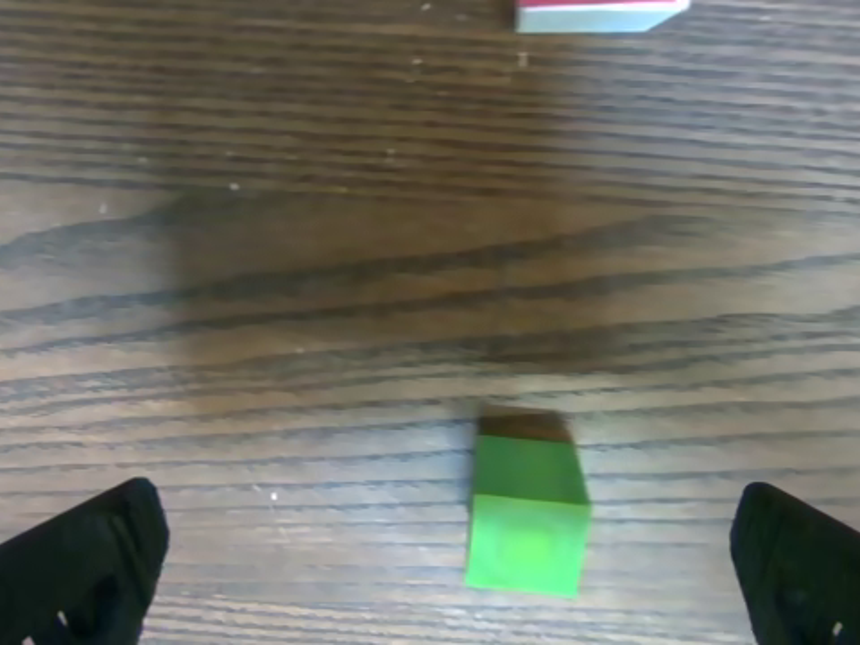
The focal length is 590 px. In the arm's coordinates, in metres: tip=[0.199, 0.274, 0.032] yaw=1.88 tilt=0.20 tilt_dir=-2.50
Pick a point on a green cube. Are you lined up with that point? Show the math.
Green cube: pixel (529, 490)
Going straight down, the gripper lands at: (466, 389)
Error right in the image ~ 0.015 m
Error up in the image ~ -0.014 m
Image right, in the arm's axes = (cos(yaw), sin(yaw)) = (cos(1.88), sin(1.88)) = (-0.304, 0.953)
Image up, in the arm's axes = (-sin(yaw), cos(yaw)) = (-0.953, -0.304)
Move = error right * image right + error up * image up = 0.015 * (-0.304, 0.953) + (-0.014) * (-0.953, -0.304) = (0.009, 0.019) m
Goal = tip + move = (0.199, 0.274) + (0.009, 0.019) = (0.208, 0.293) m
Length of the move = sqrt(0.009**2 + 0.019**2) = 0.021 m
Lined up (within 0.02 m)? 0.021 >= 0.02, so no
